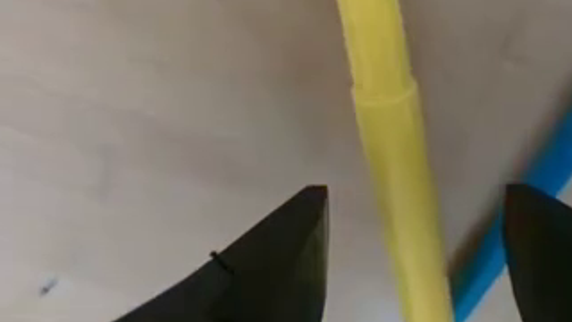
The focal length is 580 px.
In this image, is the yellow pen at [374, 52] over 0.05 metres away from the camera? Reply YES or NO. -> YES
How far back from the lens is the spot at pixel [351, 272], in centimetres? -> Roughly 14.4 centimetres from the viewpoint.
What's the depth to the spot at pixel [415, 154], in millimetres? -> Around 113 millimetres.
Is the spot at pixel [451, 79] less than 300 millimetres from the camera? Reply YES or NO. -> YES
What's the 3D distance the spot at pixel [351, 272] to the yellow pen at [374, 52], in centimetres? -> Roughly 6.3 centimetres.
